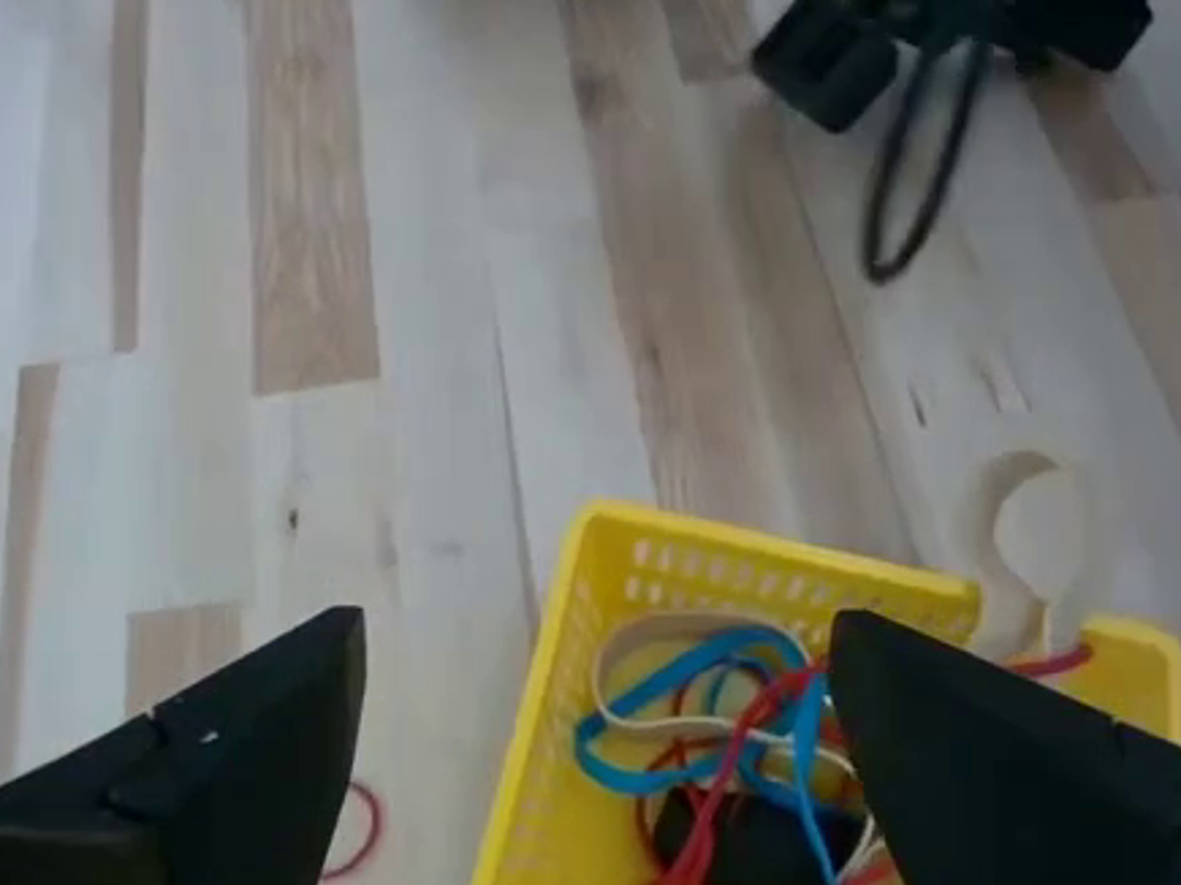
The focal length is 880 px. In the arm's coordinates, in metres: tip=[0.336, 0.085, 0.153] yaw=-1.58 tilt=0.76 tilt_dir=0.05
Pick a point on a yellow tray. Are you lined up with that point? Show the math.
Yellow tray: pixel (788, 734)
Where the gripper would land if lowered vertically: (587, 768)
Gap right in the image ≈ 0.055 m
Gap up in the image ≈ 0.008 m
Image right, in the arm's axes = (cos(yaw), sin(yaw)) = (cos(-1.58), sin(-1.58)) = (-0.009, -1.000)
Image up, in the arm's axes = (-sin(yaw), cos(yaw)) = (1.000, -0.009)
Move = gap right × image right + gap up × image up = 0.055 × (-0.009, -1.000) + 0.008 × (1.000, -0.009) = (0.008, -0.055) m
Goal = tip + move = (0.336, 0.085) + (0.008, -0.055) = (0.344, 0.030) m
Distance to move = √(0.008² + (-0.055)²) = 0.056 m
Lined up (within 0.02 m)? 0.056 ≥ 0.02, so no
